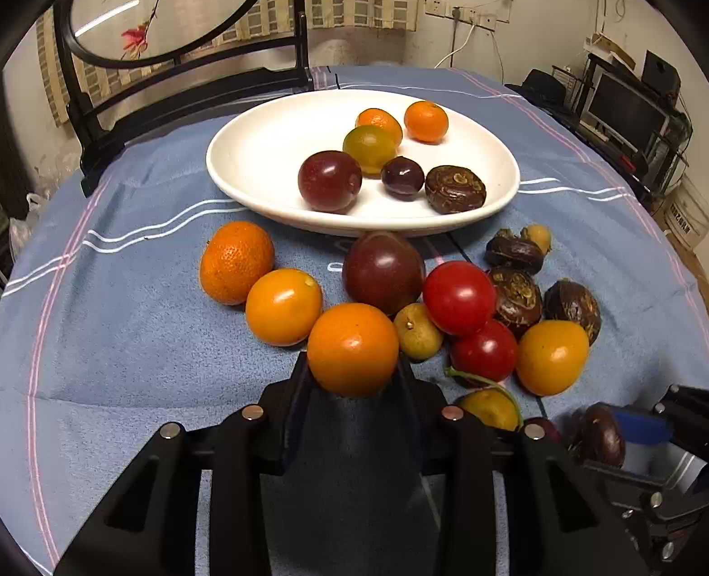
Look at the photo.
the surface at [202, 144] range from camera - 0.262 m.
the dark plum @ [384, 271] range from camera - 0.117 m.
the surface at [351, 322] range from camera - 0.103 m.
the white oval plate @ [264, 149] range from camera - 0.221 m.
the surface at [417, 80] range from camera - 0.414 m.
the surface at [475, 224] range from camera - 0.182 m.
